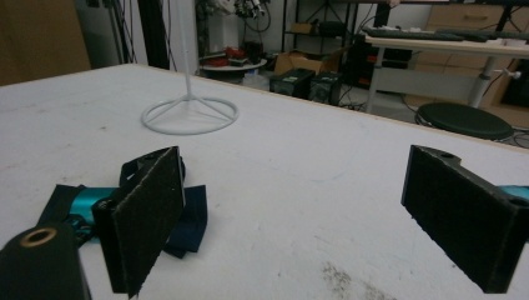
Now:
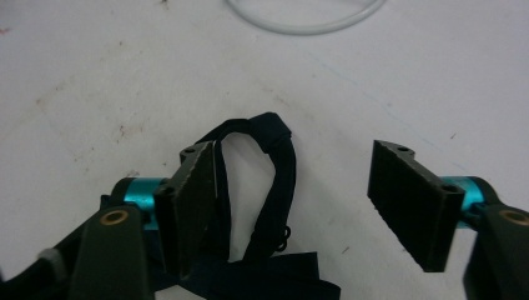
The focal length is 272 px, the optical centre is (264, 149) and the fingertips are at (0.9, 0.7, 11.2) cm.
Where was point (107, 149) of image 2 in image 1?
[50, 188]
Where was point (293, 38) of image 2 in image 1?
[186, 136]
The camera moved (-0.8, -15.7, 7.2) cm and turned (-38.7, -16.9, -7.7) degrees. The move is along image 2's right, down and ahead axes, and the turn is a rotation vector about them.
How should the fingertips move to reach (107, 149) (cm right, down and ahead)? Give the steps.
Match in image 1: (50, 188)
Lens distortion: small
With the camera's turn undone = (50, 188) rotated by (38.7, 16.9, 7.7) degrees = (145, -28)
Shift in y = -28 - 149 = -177 px
Pixels from centre = -28 - 149 = -177 px
Depth = (focal length * move down - pixels from centre * move ahead) / shift = (272 * (-15.7) - (-177) * 7.2) / (-177) = (-4270.4 - (-1274.4)) / (-177) = -2996 / (-177) = 16.9 cm
Right of the camera = (x - centre x) * depth / focal length = (107 - 264) * 16.9 / 272 = -9.8 cm
Down from the camera = (y - centre y) * depth / focal length = (149 - 149) * 16.9 / 272 = 0.0 cm
Offset = (right, down, depth) - fingertips = (-9.8, 0.0, 16.9) - (0.9, 0.7, 11.2) = (-10.7, -0.7, 5.7) cm
Between the fingers? no
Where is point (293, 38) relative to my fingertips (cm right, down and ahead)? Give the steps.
Match in image 1: (186, 136)
Lens distortion: small
With the camera's turn undone = (186, 136) rotated by (38.7, 16.9, 7.7) degrees = (278, -95)
Shift in y = -95 - 38 = -133 px
Pixels from centre = -95 - 149 = -244 px
Depth = (focal length * move down - pixels from centre * move ahead) / shift = (272 * (-15.7) - (-244) * 7.2) / (-133) = (-4270.4 - (-1756.8)) / (-133) = -2513.6 / (-133) = 18.9 cm
Right of the camera = (x - centre x) * depth / focal length = (293 - 264) * 18.9 / 272 = 2.0 cm
Down from the camera = (y - centre y) * depth / focal length = (38 - 149) * 18.9 / 272 = -7.7 cm
Offset = (right, down, depth) - fingertips = (2.0, -7.7, 18.9) - (0.9, 0.7, 11.2) = (1.1, -8.4, 7.7) cm
Between the fingers? no
